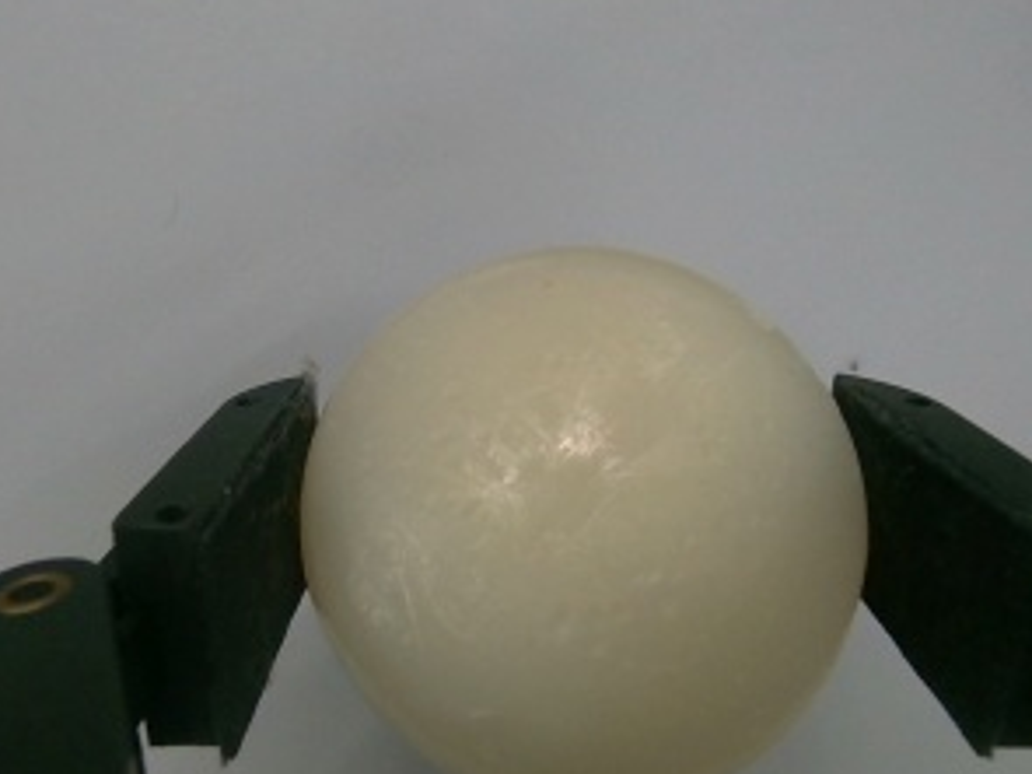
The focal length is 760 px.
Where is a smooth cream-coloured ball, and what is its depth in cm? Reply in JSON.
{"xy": [585, 499], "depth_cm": 7.4}
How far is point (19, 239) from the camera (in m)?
0.172
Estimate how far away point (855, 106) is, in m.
0.188
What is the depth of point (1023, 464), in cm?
7.5
